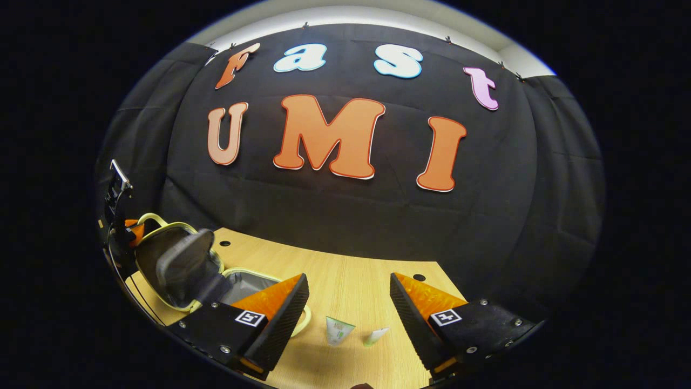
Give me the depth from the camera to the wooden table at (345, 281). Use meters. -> Approximately 0.570 meters.
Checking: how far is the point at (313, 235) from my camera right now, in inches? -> 26.6 inches or so.
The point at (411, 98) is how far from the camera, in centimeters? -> It's 42.5 centimeters away.
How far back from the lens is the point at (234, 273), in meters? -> Looks like 0.390 meters.
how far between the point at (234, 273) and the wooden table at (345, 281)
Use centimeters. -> My estimate is 36.5 centimeters.
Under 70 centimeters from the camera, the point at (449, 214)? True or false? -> True
